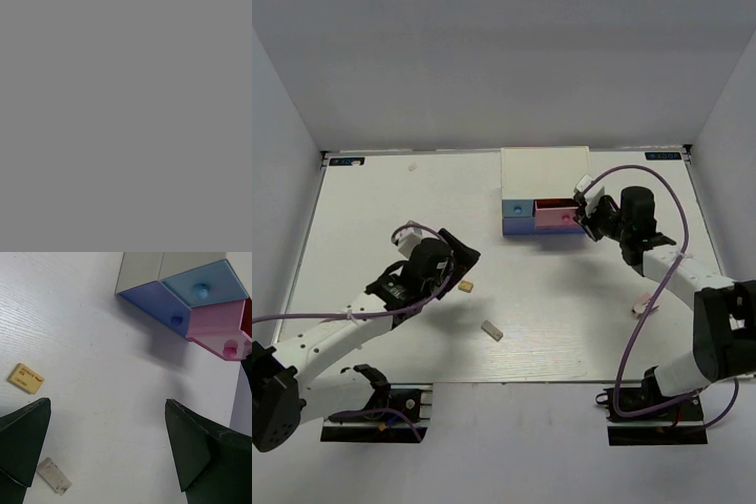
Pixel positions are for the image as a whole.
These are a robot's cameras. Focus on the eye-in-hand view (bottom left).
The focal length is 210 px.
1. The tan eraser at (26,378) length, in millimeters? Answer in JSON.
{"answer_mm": 34}
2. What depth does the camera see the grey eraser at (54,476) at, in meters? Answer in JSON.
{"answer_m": 0.263}
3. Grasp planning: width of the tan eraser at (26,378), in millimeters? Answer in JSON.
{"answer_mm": 23}
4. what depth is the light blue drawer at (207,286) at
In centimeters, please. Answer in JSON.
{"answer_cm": 23.6}
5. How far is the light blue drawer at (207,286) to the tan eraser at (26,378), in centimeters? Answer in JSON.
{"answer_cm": 23.2}
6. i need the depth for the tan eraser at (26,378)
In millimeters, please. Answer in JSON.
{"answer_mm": 229}
